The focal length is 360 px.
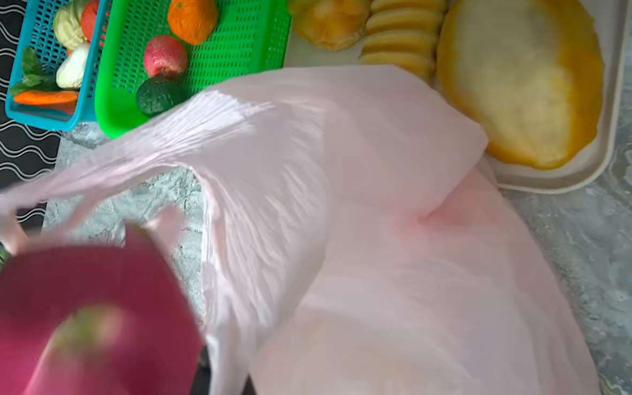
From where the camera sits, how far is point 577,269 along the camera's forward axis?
0.319m

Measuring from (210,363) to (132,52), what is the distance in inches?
19.14

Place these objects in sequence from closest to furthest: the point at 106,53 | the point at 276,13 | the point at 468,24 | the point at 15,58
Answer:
1. the point at 468,24
2. the point at 276,13
3. the point at 106,53
4. the point at 15,58

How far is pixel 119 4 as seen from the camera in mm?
420

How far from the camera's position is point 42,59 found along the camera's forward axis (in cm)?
55.0

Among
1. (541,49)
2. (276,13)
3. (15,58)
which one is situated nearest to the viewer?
(541,49)

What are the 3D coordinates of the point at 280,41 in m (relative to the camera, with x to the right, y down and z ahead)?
(-0.039, -0.157, 0.376)

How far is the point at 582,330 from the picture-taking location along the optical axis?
31.6 centimetres

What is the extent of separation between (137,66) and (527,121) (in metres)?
0.441

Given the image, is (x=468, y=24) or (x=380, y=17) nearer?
(x=468, y=24)

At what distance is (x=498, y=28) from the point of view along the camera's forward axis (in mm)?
287

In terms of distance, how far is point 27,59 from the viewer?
0.526 metres

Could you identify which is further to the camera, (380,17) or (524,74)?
(380,17)

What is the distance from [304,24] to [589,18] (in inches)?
8.44

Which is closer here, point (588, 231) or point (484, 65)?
point (484, 65)

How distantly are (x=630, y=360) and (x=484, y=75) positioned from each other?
0.197 meters

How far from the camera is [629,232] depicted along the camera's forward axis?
0.310 m

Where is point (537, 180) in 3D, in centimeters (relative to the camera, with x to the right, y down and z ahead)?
(15.9, -1.5, 32.4)

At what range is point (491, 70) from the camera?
0.288 meters

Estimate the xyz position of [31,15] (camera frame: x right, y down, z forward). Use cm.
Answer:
(-51.3, -31.1, 52.5)

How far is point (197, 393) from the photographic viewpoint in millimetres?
75

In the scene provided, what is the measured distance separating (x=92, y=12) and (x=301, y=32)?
33.7 centimetres

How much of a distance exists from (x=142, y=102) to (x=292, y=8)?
222 millimetres
